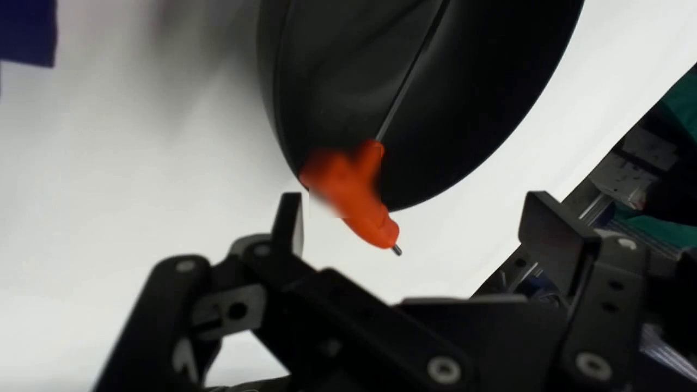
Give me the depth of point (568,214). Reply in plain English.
Depth: 14.1 centimeters.
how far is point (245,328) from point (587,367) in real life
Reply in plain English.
~8.5 centimeters
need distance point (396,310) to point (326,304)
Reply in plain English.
About 1.5 centimeters, straight-line.
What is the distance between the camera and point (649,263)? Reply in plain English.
Close to 12.1 centimeters.
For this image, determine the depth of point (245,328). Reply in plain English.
Roughly 11.5 centimeters.
